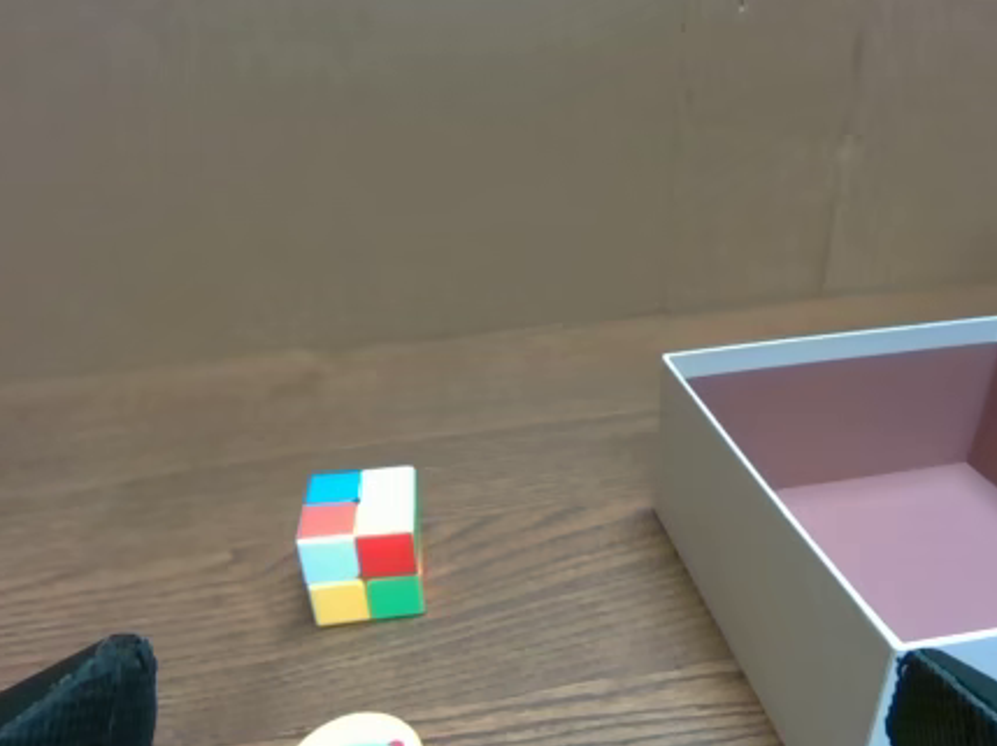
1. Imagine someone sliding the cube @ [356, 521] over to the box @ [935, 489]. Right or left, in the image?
right
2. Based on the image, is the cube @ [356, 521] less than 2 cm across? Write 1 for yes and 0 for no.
0
